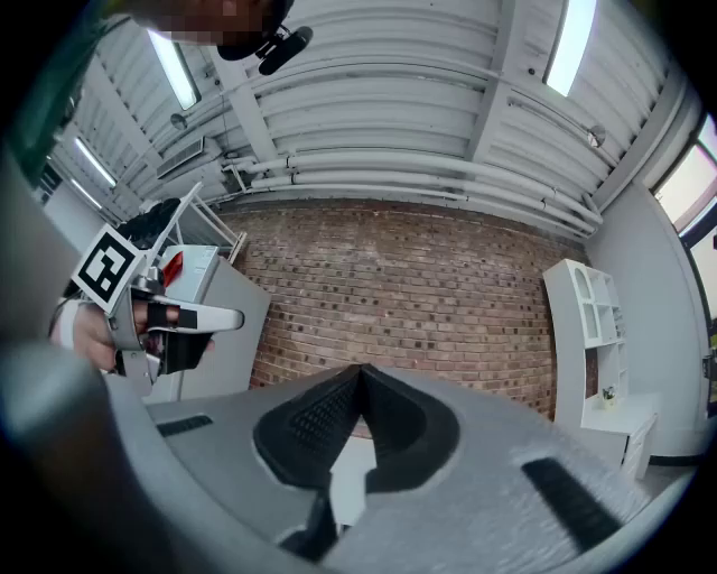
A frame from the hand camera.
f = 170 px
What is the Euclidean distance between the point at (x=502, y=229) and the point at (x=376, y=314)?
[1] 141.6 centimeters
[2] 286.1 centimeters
1
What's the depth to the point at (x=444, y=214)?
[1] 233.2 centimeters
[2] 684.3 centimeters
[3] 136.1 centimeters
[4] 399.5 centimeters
3
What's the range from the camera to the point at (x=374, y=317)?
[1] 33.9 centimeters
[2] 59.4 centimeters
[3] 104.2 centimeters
3
